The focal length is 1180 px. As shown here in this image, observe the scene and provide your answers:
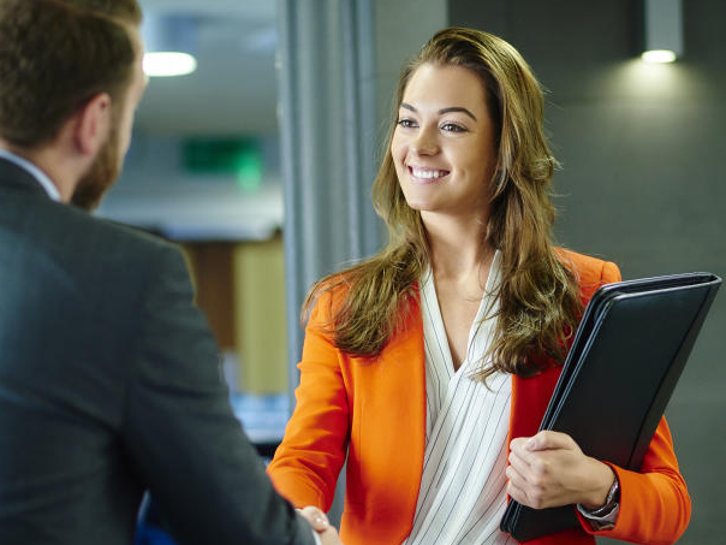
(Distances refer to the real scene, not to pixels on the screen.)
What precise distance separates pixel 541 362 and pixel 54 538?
868 mm

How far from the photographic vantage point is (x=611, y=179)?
352cm

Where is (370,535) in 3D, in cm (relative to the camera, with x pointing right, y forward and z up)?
(1, 174, -38)

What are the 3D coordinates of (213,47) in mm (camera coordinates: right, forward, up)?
(-1099, 8659, 1652)

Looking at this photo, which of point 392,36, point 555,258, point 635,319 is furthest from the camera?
point 392,36

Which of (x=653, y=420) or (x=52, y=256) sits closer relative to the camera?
(x=52, y=256)

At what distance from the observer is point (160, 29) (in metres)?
7.67

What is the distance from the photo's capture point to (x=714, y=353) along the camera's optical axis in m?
3.57

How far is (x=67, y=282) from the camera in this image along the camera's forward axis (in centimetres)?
111

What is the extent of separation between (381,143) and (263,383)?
1320cm

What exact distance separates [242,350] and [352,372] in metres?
14.6

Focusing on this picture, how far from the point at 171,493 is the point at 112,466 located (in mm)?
65

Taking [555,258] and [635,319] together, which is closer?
[635,319]

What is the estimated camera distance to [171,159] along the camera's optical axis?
42.7 ft

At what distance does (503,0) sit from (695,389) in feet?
4.27

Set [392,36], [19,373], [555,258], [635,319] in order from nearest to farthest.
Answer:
1. [19,373]
2. [635,319]
3. [555,258]
4. [392,36]

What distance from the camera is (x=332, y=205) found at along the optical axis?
339cm

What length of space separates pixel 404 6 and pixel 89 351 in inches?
92.6

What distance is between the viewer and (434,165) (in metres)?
1.86

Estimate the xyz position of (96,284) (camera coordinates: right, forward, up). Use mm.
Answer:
(-251, 1123, -11)

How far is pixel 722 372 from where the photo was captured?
3577mm

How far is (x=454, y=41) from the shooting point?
6.25ft

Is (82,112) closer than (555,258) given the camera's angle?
Yes
